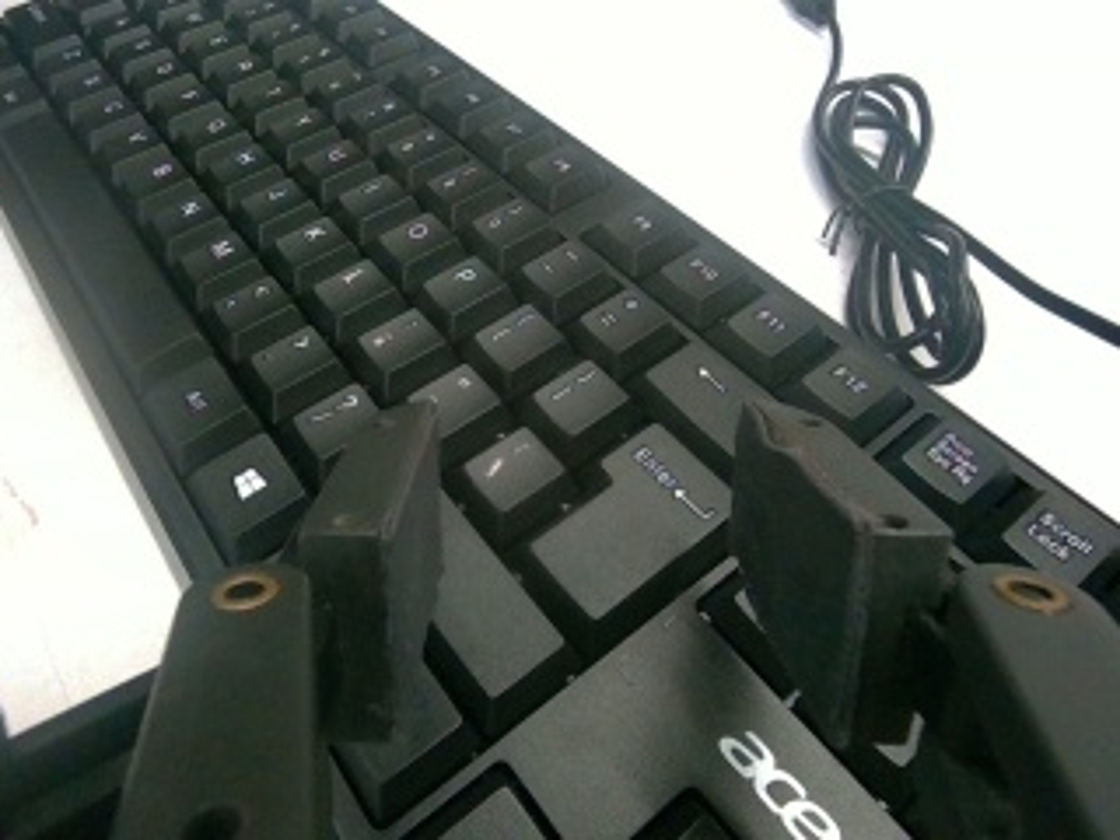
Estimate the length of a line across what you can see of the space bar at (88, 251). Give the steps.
Actual span ≈ 1.6 cm
Edges: (65, 265), (129, 228)
Span in the image = sqrt((129 - 65)^2 + (265 - 228)^2) = 74 px
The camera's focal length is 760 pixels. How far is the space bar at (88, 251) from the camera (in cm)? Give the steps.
Distance from the camera = focal length * actual span / span in the image = 760 * 1.6 / 74 = 16.4 cm
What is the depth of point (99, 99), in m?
0.211
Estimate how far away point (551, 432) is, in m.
0.138
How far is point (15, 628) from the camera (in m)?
0.138
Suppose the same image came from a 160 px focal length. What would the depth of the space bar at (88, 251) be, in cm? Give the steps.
Distance from the camera = focal length * actual span / span in the image = 160 * 1.6 / 74 = 3.5 cm
